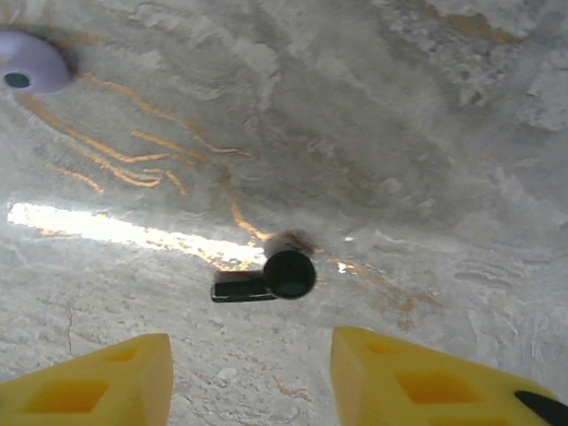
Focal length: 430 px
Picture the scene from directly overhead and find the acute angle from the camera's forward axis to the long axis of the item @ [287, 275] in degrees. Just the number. 64
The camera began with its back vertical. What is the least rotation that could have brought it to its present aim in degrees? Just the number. 68
